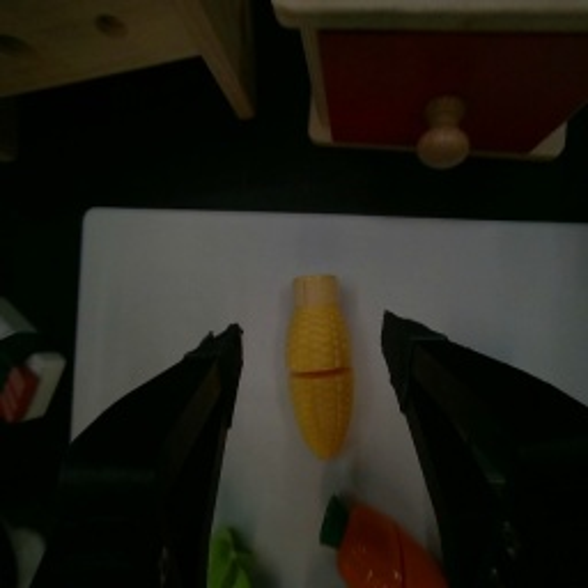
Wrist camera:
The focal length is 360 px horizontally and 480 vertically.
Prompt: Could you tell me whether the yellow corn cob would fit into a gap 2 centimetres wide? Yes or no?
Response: no

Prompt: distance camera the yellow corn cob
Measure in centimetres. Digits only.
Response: 19.6

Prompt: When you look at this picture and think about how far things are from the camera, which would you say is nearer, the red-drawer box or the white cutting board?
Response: red-drawer box

